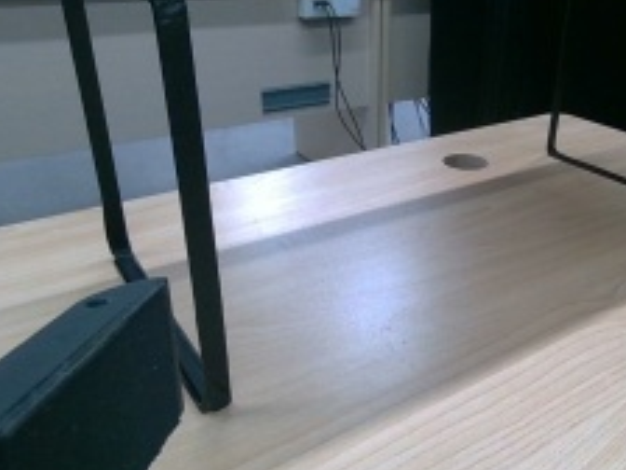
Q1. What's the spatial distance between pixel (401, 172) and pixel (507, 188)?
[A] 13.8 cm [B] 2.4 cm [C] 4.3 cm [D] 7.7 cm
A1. A

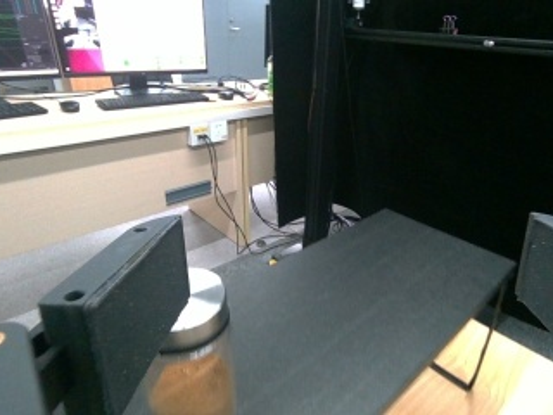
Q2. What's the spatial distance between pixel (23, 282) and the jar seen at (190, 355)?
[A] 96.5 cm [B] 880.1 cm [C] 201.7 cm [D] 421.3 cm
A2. C

